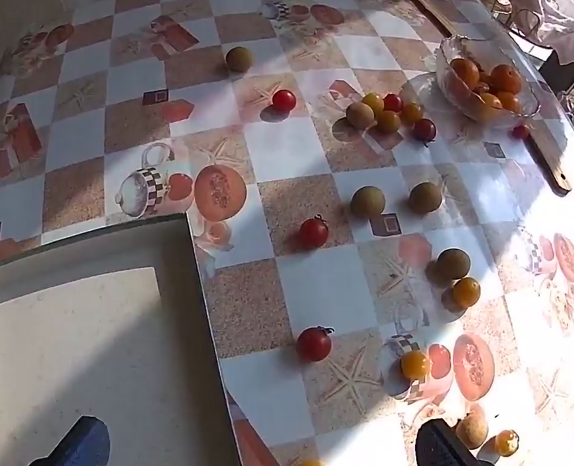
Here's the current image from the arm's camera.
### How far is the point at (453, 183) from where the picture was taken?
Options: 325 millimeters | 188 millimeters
325 millimeters

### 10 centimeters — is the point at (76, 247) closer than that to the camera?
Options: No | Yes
No

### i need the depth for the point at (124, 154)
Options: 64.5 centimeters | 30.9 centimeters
30.9 centimeters

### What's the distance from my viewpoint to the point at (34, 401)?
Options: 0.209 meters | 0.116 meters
0.209 meters

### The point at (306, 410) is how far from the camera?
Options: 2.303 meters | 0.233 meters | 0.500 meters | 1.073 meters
0.233 meters

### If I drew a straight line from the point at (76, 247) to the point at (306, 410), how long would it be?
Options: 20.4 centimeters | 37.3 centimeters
20.4 centimeters

